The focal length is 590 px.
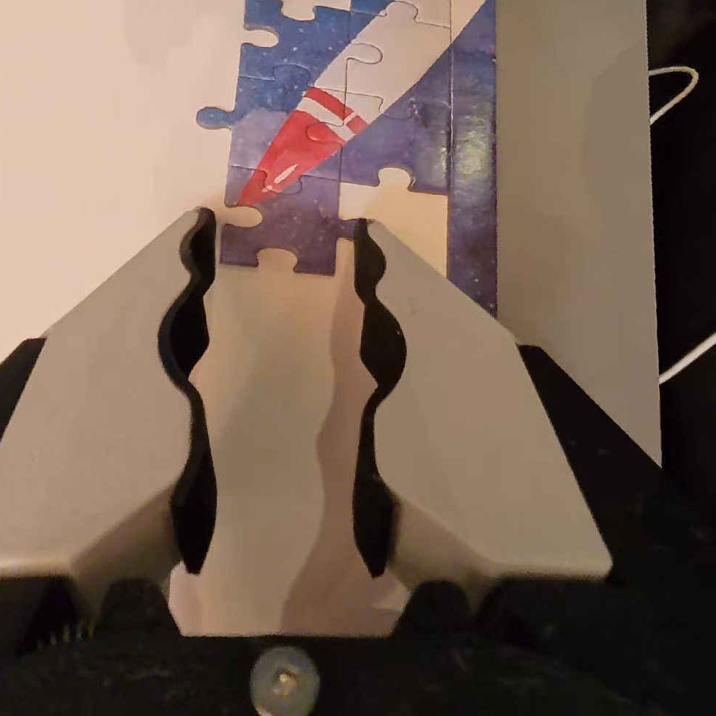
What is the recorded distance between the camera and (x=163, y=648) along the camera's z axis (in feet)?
0.180

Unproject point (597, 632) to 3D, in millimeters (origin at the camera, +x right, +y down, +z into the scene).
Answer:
(22, 26, 65)

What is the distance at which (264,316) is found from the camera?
15.1cm

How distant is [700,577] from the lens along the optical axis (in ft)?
0.231

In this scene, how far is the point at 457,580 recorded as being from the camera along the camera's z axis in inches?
2.83

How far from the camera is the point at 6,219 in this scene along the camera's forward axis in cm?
13.8

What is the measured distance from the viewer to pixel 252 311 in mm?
151

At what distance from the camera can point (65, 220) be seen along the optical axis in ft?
0.464

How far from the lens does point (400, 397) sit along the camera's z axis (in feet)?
0.285

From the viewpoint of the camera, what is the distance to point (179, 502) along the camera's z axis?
71 millimetres
